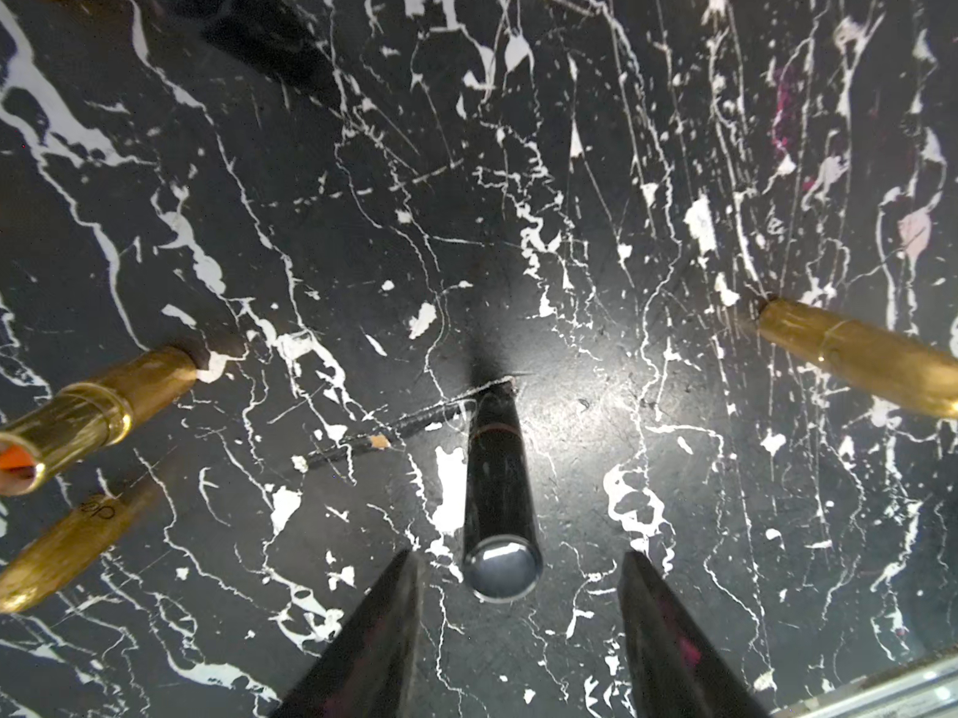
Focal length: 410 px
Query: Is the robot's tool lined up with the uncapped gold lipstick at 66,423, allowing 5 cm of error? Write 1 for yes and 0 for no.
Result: 0
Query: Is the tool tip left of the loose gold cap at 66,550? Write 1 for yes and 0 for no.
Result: 0
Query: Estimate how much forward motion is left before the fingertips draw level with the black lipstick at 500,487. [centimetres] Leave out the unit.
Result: 2.2
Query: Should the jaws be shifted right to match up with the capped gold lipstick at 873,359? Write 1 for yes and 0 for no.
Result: 1
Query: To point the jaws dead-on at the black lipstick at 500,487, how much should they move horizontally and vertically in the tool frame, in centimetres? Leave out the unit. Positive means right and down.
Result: -0.7, -0.4
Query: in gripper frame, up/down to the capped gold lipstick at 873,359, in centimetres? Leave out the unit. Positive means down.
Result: -2.8
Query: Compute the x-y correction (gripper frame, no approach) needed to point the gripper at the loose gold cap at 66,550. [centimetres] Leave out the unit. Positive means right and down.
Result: -16.5, 4.1
